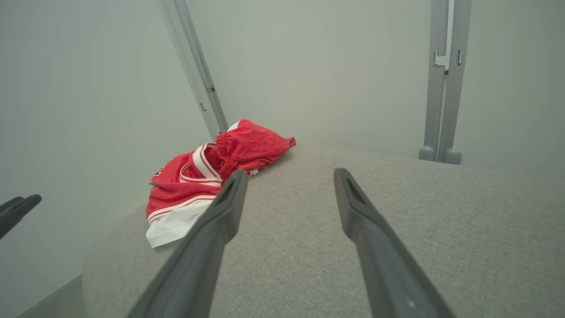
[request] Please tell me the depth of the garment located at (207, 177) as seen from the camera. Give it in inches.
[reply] ~16.0 in
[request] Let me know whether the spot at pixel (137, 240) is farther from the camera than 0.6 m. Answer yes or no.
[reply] no
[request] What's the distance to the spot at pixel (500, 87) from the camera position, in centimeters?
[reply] ~49.1 cm
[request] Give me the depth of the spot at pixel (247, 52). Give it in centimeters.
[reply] ~94.0 cm
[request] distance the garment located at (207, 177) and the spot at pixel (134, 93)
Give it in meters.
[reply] ~0.594 m
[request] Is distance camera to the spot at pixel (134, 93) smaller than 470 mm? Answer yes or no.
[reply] no
